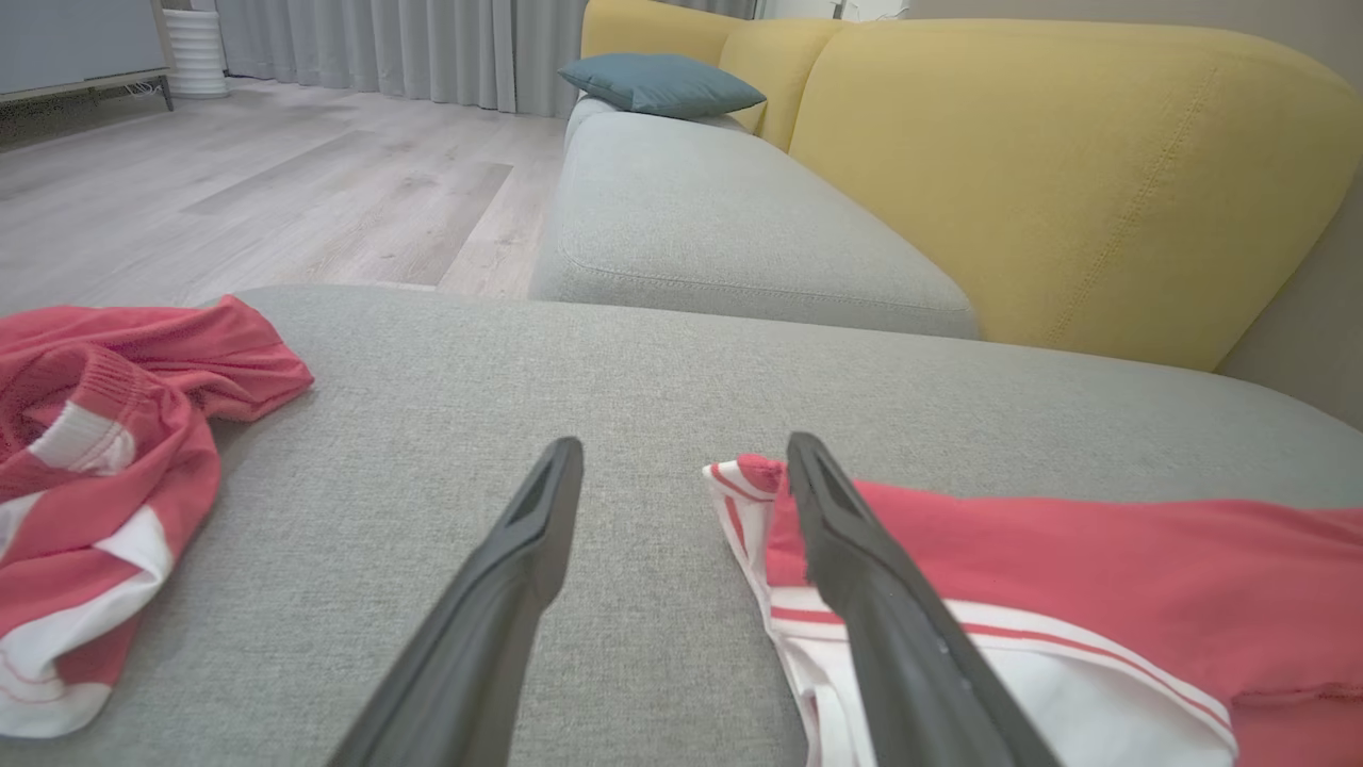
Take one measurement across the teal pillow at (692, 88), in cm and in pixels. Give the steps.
Real size ≈ 66.0 cm
Endpoints: (560, 70), (765, 99)
Apparent size = √((765 - 560)² + (99 - 70)²) = 207 px
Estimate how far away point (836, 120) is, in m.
1.211
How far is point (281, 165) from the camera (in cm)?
170.5
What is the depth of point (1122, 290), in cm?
57.9
